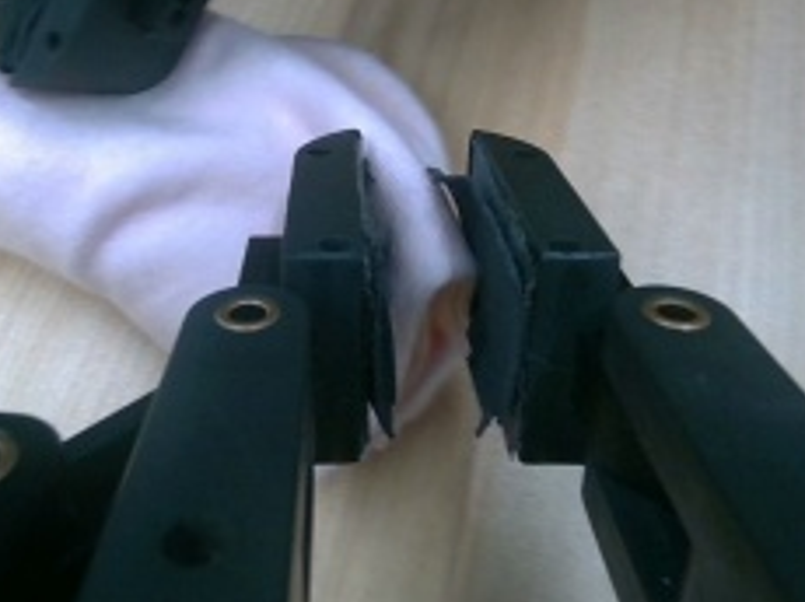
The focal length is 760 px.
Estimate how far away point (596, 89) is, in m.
0.143
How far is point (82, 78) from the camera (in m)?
0.110
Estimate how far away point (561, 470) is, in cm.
11.3
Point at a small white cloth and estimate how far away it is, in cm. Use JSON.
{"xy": [120, 187], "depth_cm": 10.6}
